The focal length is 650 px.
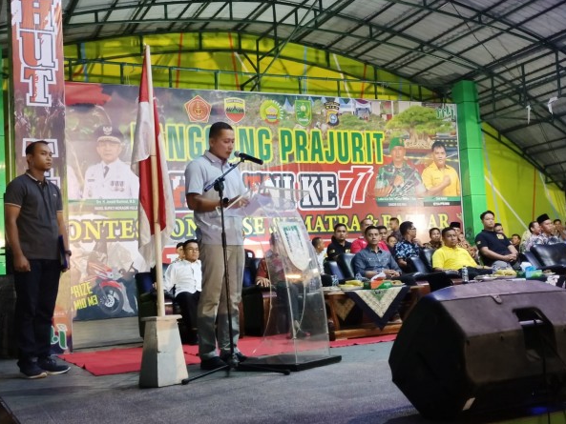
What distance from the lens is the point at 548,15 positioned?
12.8 meters

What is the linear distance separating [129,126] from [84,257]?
243cm

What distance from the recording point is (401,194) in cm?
1345

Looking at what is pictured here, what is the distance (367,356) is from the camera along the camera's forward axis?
4290 mm

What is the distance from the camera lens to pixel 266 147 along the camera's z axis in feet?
41.1

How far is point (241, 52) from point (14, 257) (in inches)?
444

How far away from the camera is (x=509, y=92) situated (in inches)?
615

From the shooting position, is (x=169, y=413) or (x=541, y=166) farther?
(x=541, y=166)

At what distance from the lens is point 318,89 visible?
15.1 m

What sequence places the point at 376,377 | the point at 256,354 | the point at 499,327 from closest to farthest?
1. the point at 499,327
2. the point at 376,377
3. the point at 256,354

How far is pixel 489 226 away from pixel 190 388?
5.44m

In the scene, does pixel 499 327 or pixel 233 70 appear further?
pixel 233 70

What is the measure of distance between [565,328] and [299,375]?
1.66 m

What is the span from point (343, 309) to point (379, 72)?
1100cm

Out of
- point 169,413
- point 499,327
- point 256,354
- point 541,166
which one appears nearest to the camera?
point 499,327

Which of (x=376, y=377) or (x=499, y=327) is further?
(x=376, y=377)

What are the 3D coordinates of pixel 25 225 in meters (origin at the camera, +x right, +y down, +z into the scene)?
(-1.61, 0.08, 4.11)

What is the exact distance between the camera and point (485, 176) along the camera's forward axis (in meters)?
16.7

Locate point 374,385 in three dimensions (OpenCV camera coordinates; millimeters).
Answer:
(430, 815, 3070)

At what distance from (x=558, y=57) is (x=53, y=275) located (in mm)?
13039

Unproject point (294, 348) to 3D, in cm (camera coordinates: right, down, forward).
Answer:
(7, 78, 376)

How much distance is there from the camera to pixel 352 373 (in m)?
3.49

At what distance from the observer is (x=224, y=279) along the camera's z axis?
387 cm
